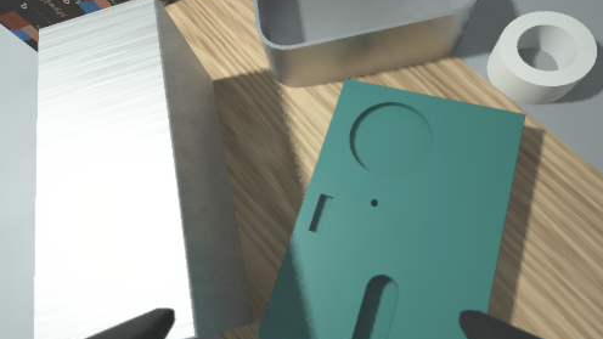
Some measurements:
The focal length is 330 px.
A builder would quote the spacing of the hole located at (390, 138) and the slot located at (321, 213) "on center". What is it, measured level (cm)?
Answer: 6 centimeters
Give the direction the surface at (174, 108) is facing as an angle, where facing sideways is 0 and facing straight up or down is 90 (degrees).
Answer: 1°
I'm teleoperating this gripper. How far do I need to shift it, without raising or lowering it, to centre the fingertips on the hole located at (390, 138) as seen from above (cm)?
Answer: 10 centimeters
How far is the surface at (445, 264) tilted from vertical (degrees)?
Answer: 90°
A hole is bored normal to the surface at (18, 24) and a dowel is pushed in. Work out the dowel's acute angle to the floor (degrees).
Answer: 0°
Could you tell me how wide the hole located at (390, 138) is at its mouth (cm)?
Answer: 5 centimeters
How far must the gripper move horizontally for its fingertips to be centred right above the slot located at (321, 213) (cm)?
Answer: 5 centimeters
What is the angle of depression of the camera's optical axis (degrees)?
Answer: 67°
